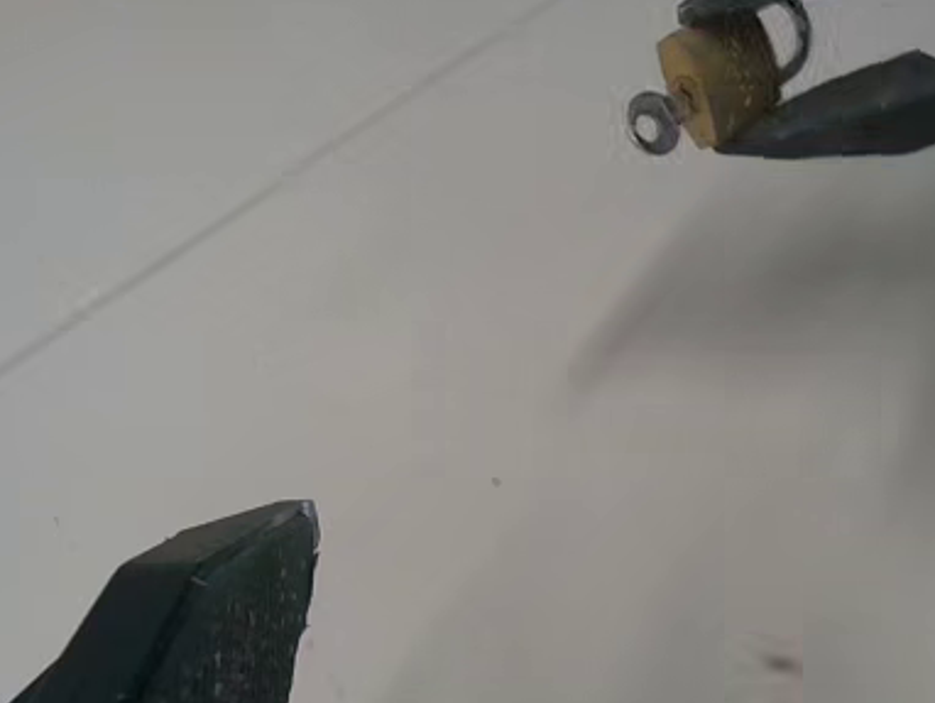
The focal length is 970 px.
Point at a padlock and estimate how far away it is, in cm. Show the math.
Location: (725, 79)
Opposite edges: (710, 23), (730, 141)
Span in the image = √((730 − 710)² + (141 − 23)²) = 120 px
True span ≈ 2.3 cm
Depth = focal length × true span / span in the image = 970 × 2.3 / 120 = 18.6 cm
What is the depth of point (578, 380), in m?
0.257
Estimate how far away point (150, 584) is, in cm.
7.4
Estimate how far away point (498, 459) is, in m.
0.237
